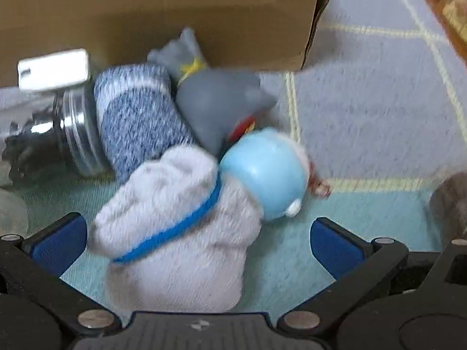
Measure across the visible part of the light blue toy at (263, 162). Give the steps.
Physical size ≈ 4.6 cm
Opposite edges: (242, 137), (301, 205)
Apparent size = √((301 − 242)² + (205 − 137)²) = 90 px
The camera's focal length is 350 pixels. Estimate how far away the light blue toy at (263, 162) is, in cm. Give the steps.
Distance from the camera = focal length × physical size ÷ apparent size = 350 × 4.6 ÷ 90 = 17.9 cm
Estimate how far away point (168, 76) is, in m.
0.20
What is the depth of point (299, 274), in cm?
17.3
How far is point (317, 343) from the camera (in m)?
0.05
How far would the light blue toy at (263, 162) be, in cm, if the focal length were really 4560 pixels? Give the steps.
Distance from the camera = focal length × physical size ÷ apparent size = 4560 × 4.6 ÷ 90 = 233.1 cm
